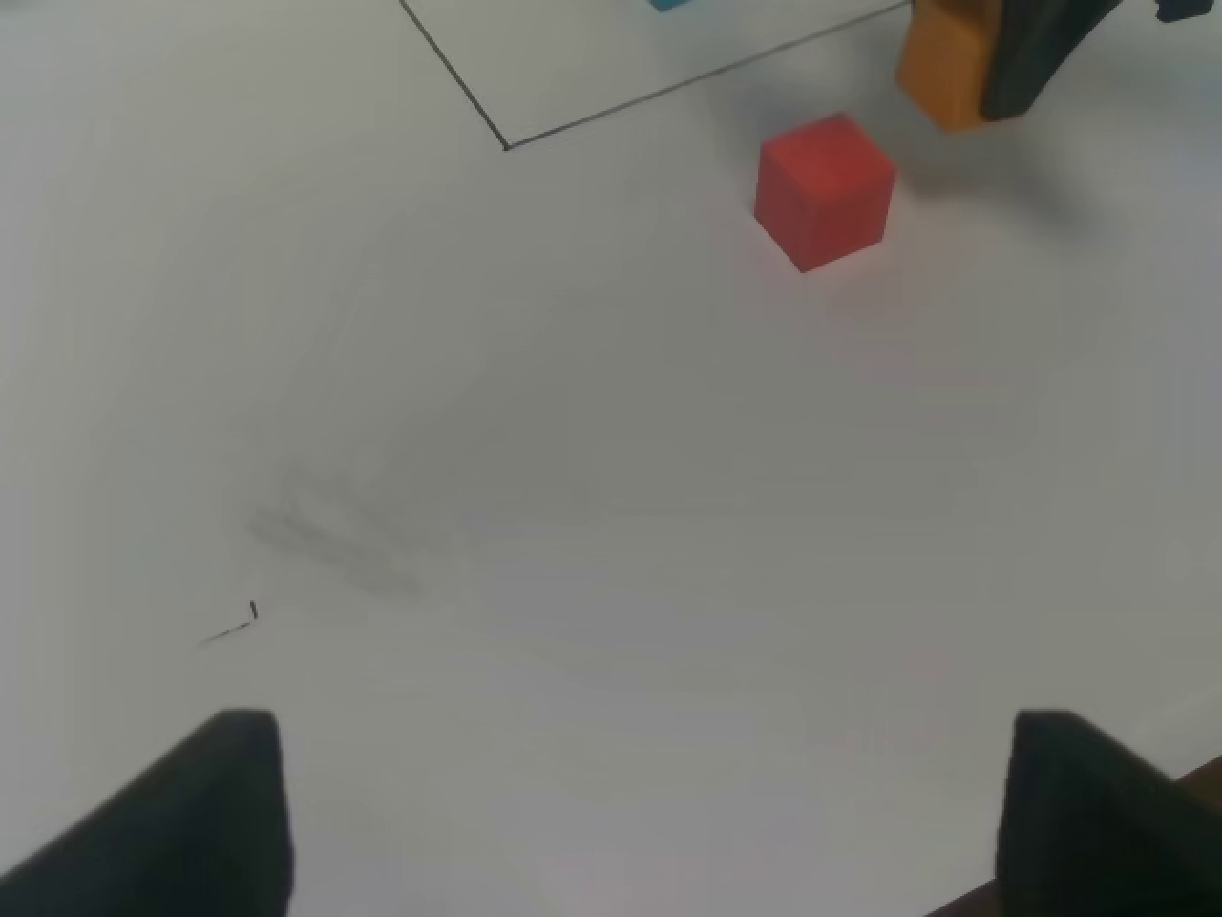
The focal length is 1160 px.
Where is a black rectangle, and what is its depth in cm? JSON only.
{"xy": [505, 142], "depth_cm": 52.6}
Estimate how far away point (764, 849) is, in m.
0.335
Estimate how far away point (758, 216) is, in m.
0.484
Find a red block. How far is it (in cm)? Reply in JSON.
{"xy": [825, 188], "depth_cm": 44.8}
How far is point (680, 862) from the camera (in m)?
0.335
